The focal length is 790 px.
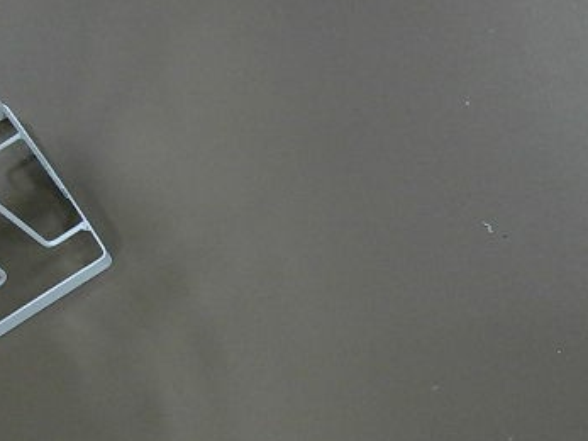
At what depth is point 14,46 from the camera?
1.767 ft

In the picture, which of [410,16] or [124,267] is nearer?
[124,267]

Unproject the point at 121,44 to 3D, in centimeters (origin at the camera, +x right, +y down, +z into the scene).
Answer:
(-11.6, -11.7, 53.7)

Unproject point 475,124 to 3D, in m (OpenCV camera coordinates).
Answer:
(0.114, -0.060, 0.507)

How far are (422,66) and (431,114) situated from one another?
0.116ft

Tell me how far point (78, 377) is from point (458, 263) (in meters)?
0.233

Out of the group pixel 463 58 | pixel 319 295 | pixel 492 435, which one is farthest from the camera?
pixel 463 58

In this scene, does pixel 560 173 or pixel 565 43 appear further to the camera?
pixel 565 43

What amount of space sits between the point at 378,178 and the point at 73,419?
0.232 metres

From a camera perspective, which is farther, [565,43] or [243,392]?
[565,43]

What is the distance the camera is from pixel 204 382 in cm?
44.6

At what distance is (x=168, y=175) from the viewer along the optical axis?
0.499 m

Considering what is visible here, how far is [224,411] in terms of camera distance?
17.30 inches

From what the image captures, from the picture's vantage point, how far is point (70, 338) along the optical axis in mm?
458

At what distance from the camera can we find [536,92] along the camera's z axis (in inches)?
20.29

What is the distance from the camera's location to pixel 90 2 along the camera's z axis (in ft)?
1.809

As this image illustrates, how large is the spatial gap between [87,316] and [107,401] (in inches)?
2.09

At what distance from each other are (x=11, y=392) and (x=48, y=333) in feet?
0.131

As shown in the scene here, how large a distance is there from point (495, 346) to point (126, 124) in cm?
26.9

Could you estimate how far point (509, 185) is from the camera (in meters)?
0.490

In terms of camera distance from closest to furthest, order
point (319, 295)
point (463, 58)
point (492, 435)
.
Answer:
point (492, 435)
point (319, 295)
point (463, 58)

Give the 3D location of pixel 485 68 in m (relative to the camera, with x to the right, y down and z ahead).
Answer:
(0.124, -0.098, 0.523)

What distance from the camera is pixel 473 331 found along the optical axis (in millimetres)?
454
